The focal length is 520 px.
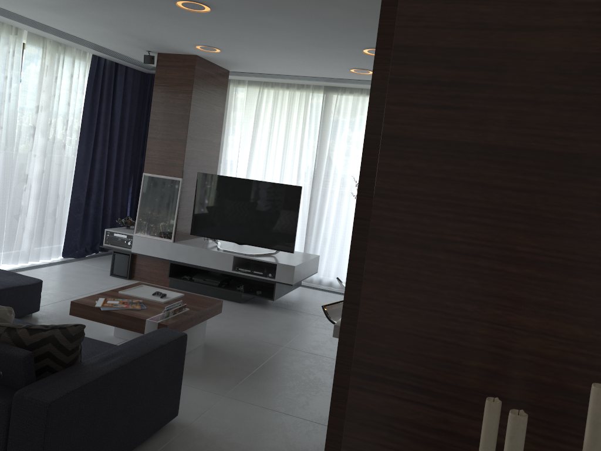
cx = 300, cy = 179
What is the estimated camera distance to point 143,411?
8.34 ft

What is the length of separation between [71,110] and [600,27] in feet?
21.3

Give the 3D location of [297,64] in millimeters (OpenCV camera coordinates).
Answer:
(-28, -1205, 5438)

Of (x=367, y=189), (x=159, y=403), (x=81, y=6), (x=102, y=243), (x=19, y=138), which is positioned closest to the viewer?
(x=367, y=189)

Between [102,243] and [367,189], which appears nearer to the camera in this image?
[367,189]

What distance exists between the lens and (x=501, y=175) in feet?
2.19

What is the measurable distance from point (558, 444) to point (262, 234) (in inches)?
193

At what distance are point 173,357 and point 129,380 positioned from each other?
371 mm

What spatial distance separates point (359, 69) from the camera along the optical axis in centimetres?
530

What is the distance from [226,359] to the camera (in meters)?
3.86

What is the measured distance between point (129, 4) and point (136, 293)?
7.31ft

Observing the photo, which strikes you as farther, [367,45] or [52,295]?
[52,295]

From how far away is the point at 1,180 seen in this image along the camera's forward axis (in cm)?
546

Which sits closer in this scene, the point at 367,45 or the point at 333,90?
the point at 367,45

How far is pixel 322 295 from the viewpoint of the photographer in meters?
6.21

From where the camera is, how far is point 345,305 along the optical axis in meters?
2.45

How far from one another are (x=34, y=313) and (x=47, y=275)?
4.29 feet

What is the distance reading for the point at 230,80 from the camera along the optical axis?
7165 mm

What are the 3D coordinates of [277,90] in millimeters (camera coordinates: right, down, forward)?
(-300, -1176, 6894)

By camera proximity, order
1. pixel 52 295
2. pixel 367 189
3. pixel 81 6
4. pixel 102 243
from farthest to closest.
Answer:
pixel 102 243 > pixel 52 295 > pixel 81 6 > pixel 367 189

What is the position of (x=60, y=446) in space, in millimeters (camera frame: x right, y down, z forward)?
(-933, 1040, 2018)

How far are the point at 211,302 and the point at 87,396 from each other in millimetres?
1970

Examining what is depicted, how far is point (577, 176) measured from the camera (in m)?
0.64
